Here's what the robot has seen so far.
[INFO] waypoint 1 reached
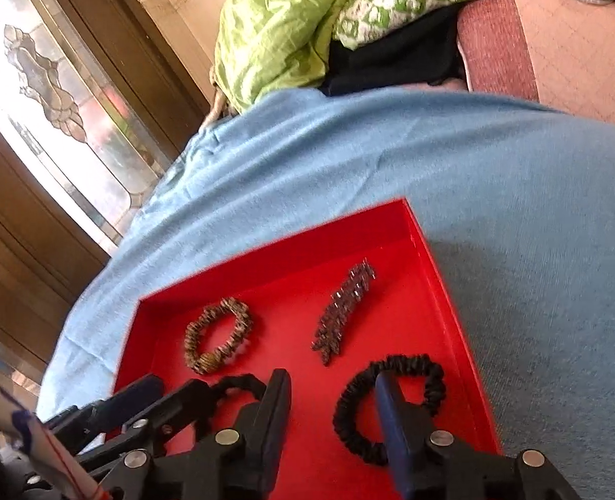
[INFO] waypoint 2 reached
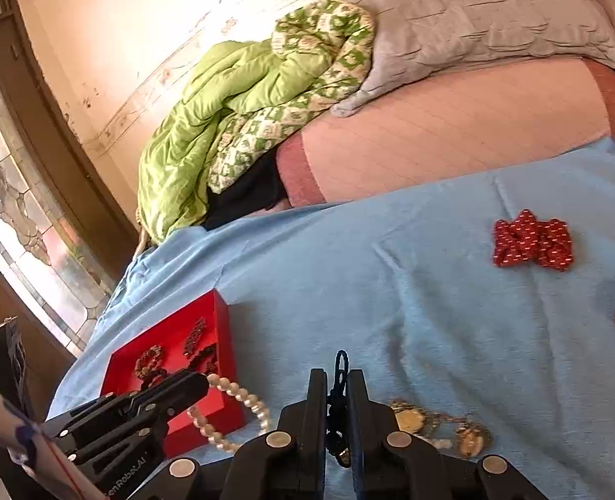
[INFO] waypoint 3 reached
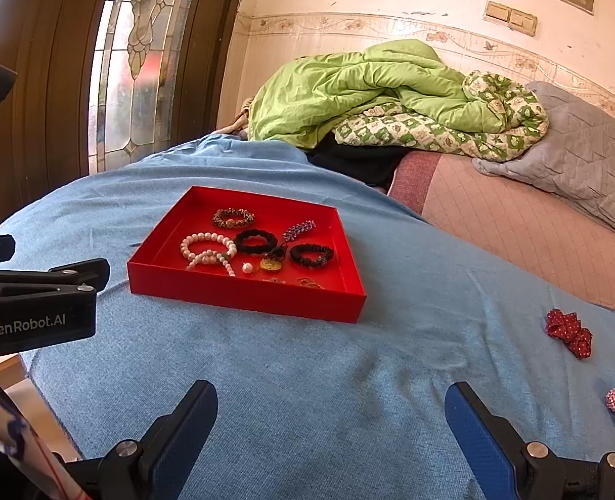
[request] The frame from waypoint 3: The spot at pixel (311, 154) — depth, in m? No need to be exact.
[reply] roughly 0.83 metres
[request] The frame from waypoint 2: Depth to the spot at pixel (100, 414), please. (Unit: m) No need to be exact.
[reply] roughly 0.15 metres
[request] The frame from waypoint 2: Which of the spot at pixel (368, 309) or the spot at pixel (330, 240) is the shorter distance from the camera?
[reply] the spot at pixel (368, 309)
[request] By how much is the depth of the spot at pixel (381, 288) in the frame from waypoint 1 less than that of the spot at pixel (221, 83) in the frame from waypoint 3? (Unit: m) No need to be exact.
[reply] 0.98 metres
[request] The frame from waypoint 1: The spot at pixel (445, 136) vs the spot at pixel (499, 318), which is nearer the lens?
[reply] the spot at pixel (499, 318)
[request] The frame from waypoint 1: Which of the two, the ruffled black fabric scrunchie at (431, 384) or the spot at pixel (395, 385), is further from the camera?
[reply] the ruffled black fabric scrunchie at (431, 384)
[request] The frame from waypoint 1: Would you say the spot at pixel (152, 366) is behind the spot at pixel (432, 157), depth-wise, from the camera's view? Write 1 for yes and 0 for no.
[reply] 0
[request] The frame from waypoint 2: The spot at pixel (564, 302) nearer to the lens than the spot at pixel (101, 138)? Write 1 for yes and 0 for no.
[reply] 1
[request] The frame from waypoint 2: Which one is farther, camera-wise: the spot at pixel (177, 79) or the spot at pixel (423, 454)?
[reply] the spot at pixel (177, 79)
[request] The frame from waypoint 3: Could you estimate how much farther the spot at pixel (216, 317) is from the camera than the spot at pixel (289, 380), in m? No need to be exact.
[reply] roughly 0.05 metres
